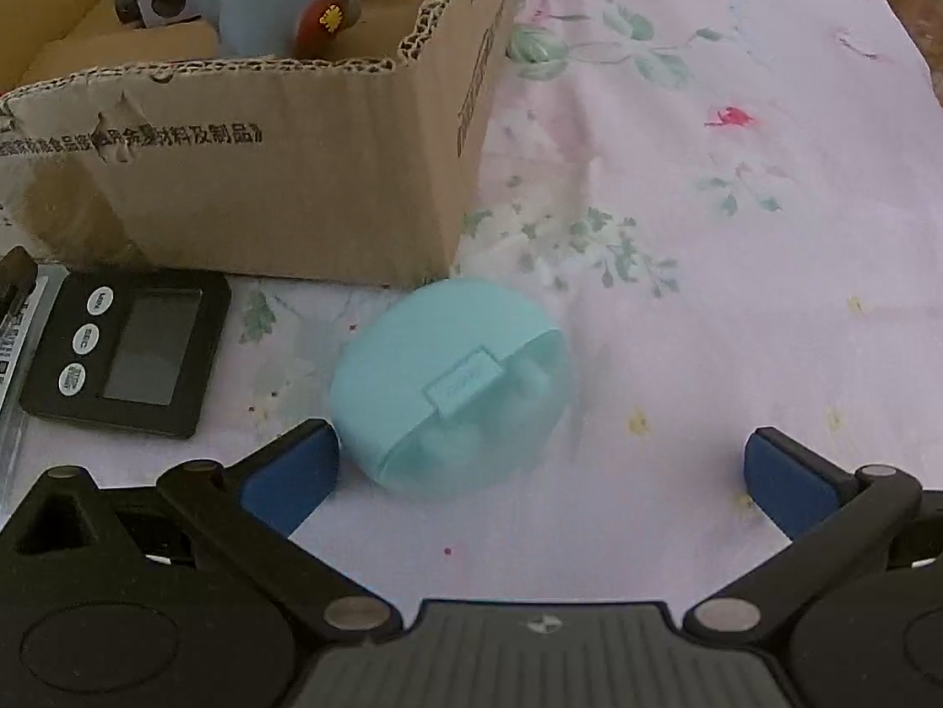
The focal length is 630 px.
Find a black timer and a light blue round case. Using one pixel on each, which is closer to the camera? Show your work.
Black timer: at (126, 348), depth ≈ 15.5 cm
Light blue round case: at (454, 390), depth ≈ 12.8 cm
Depths: 12.8 < 15.5
Closer: light blue round case
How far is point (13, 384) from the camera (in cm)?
14.4
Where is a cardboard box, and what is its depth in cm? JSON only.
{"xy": [337, 169], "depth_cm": 13.3}
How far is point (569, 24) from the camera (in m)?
0.257
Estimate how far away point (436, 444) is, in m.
0.132
